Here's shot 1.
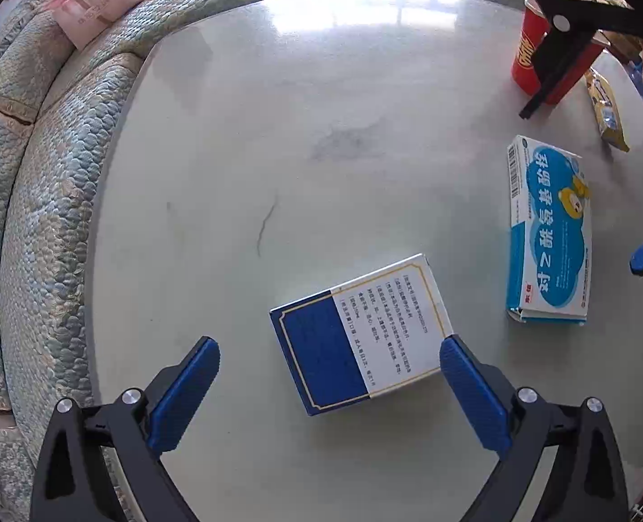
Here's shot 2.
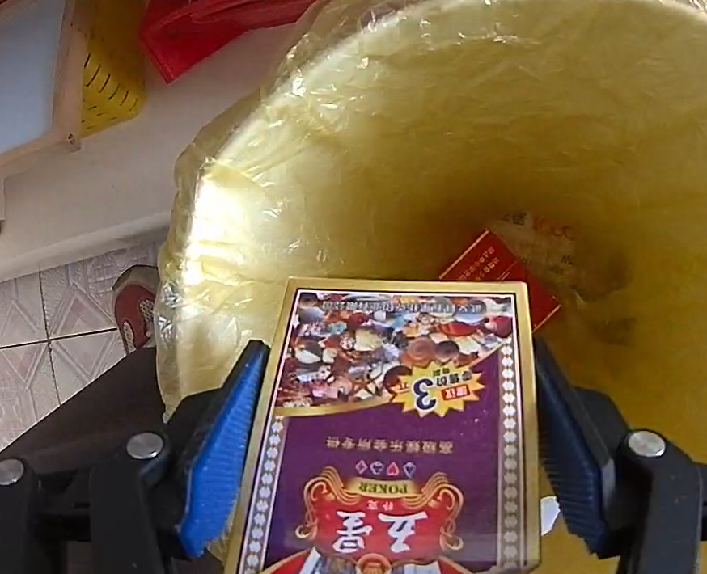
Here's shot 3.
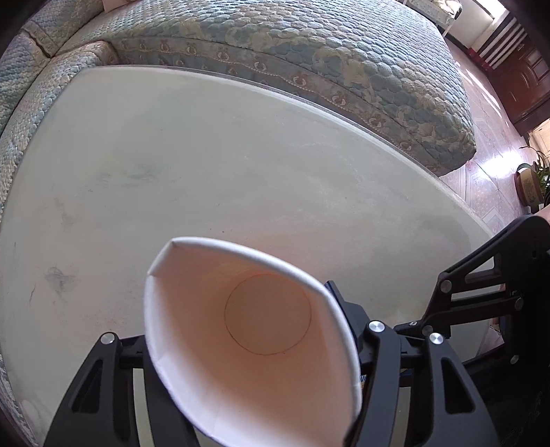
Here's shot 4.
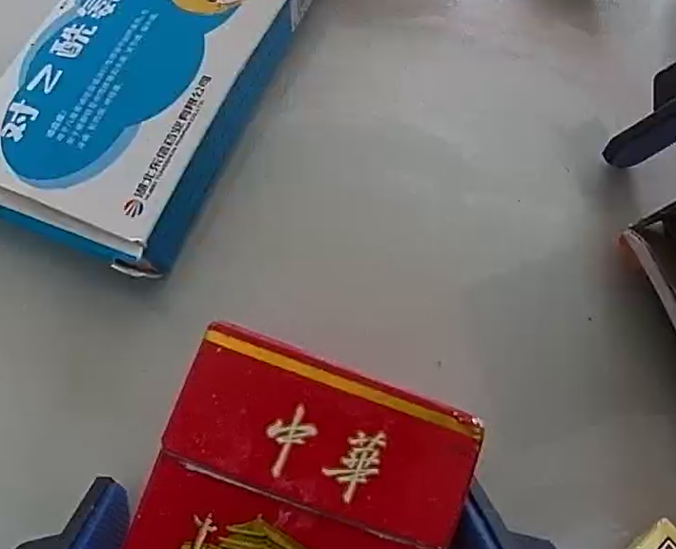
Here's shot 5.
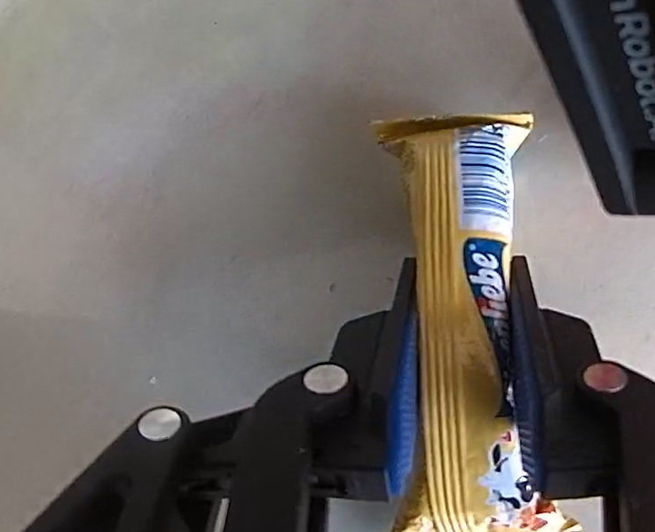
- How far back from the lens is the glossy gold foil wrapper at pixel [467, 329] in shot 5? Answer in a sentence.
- It's 9.8 cm away.
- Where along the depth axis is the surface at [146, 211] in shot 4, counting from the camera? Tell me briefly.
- Close to 11.7 cm.
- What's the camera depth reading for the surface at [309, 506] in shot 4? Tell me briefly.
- Somewhere near 9.6 cm.
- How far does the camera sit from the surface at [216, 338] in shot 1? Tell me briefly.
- About 16.1 cm.
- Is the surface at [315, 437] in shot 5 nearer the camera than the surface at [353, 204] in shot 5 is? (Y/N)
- Y.
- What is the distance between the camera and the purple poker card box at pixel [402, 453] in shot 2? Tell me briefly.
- Roughly 9.2 cm.
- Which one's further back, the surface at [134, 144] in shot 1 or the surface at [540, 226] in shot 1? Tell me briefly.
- The surface at [134, 144] in shot 1.
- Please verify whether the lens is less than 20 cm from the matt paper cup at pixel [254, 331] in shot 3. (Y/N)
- Y.
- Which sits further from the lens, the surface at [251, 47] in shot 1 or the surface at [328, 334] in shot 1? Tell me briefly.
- Farther: the surface at [251, 47] in shot 1
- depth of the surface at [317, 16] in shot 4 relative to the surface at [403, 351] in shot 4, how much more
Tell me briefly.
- About 3.0 cm.
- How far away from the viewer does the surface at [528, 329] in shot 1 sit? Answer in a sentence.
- The camera is 13.1 cm from the surface at [528, 329] in shot 1.
